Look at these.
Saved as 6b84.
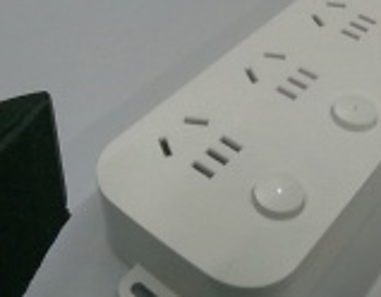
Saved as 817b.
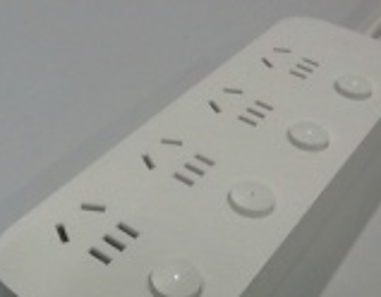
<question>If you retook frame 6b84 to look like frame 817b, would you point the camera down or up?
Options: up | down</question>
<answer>up</answer>
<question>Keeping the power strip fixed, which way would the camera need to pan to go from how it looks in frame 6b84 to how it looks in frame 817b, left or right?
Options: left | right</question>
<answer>right</answer>
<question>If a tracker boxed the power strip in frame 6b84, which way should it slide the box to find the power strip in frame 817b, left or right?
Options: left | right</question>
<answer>left</answer>
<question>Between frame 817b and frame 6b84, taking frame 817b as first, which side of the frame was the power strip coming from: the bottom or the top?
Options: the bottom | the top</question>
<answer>the bottom</answer>
